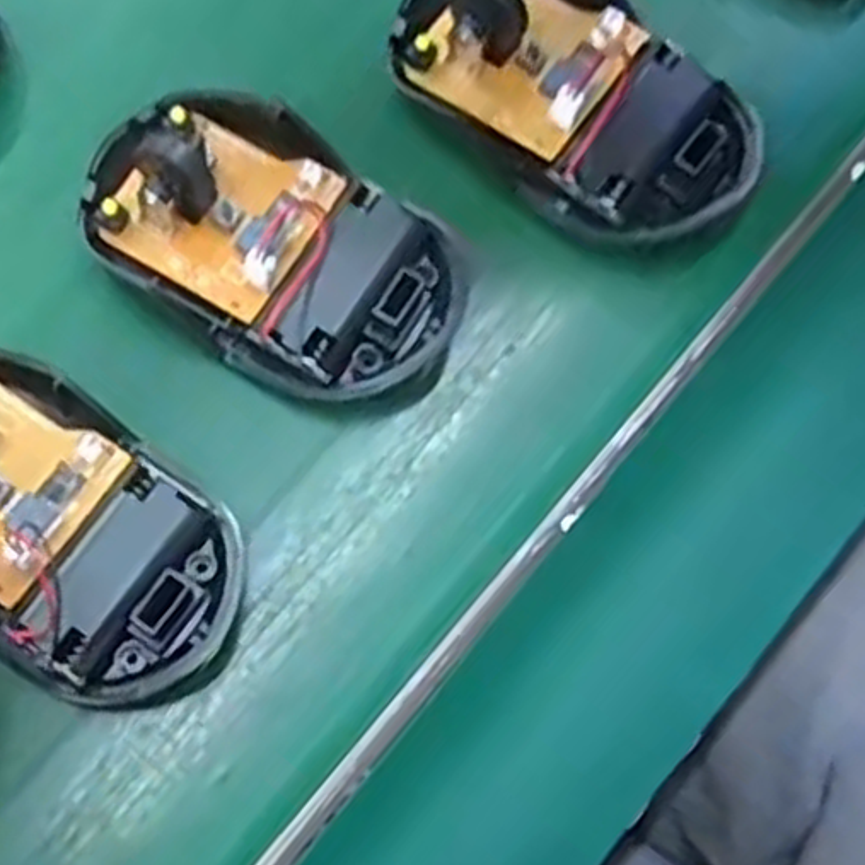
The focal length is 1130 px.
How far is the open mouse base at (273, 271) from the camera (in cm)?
27.2
